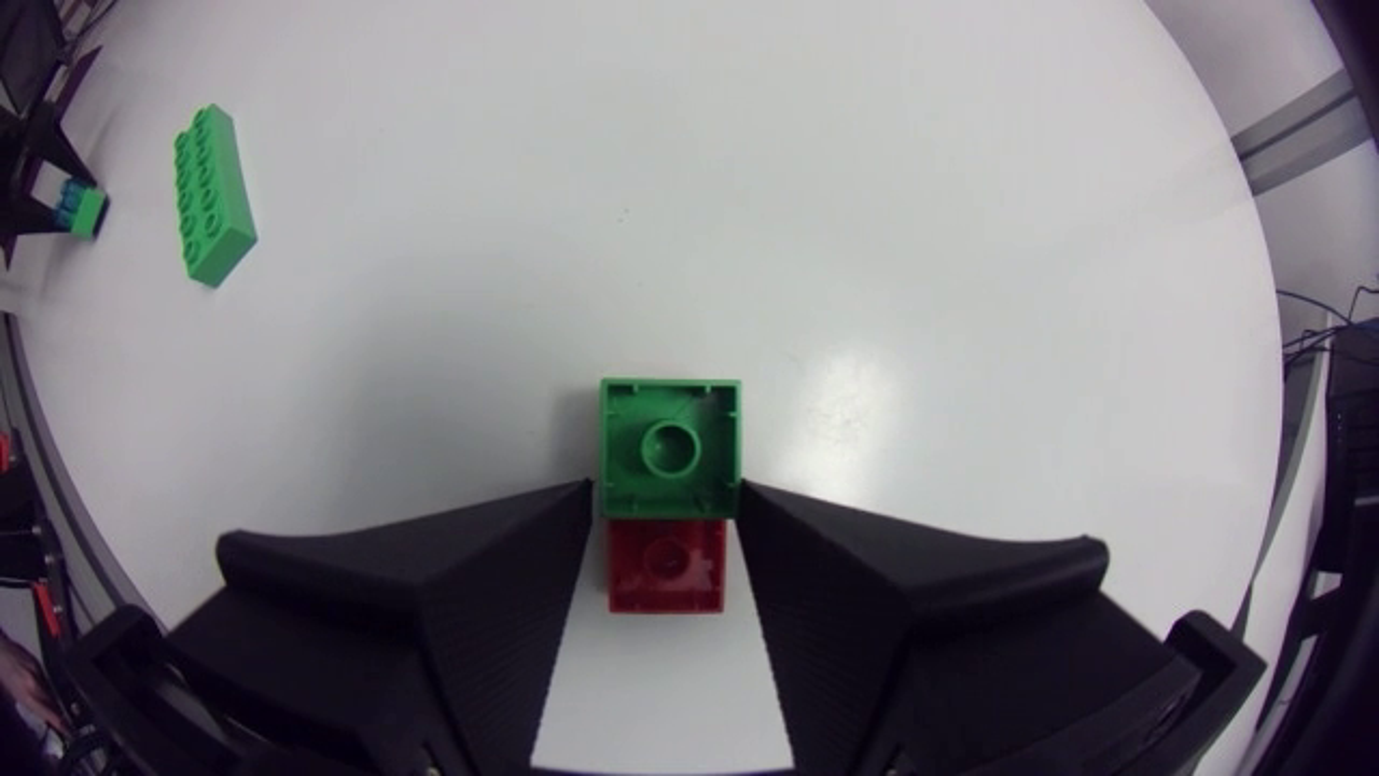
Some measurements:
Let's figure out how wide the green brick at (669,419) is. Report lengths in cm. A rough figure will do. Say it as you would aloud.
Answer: Three centimetres
